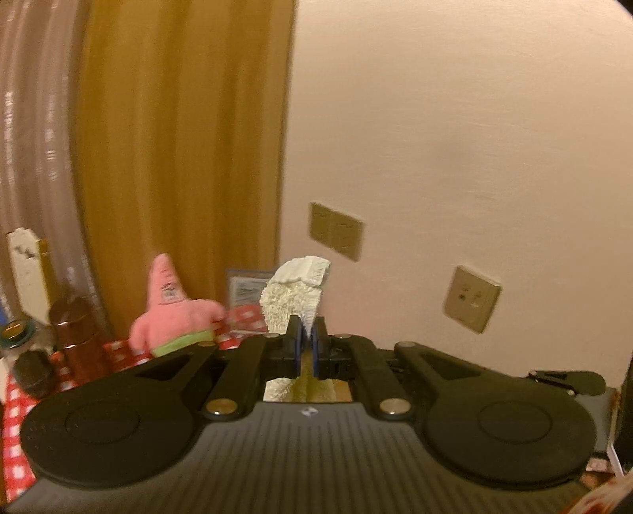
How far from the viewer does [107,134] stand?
470mm

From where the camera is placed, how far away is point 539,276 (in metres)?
0.311

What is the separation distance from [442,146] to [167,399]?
0.464 metres

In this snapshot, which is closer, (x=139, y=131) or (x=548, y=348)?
(x=548, y=348)

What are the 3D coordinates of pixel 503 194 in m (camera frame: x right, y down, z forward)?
(0.270, -0.077, 0.339)

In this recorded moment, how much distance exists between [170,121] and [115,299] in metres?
0.435

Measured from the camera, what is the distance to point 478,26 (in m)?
0.286

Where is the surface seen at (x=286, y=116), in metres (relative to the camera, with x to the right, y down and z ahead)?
(-0.056, -0.349, 0.714)

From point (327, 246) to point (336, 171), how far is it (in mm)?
172

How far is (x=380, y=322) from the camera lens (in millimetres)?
581

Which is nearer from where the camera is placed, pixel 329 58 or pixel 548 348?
pixel 548 348

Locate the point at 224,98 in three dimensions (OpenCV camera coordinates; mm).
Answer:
(-192, -352, 600)

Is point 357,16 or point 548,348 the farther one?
point 357,16

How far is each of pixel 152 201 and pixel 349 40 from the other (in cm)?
54.7

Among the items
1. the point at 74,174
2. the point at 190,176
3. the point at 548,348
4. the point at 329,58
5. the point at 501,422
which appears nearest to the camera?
the point at 501,422

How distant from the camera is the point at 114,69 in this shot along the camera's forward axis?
420mm

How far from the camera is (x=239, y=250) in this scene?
0.780 meters

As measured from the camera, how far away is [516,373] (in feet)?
1.134

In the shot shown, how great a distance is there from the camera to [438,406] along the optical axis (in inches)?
2.22

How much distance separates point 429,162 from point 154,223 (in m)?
0.579

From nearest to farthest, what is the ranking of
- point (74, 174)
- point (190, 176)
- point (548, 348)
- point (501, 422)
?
1. point (501, 422)
2. point (548, 348)
3. point (74, 174)
4. point (190, 176)

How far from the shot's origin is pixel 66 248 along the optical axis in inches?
19.70

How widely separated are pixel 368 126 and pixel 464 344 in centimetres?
42.6
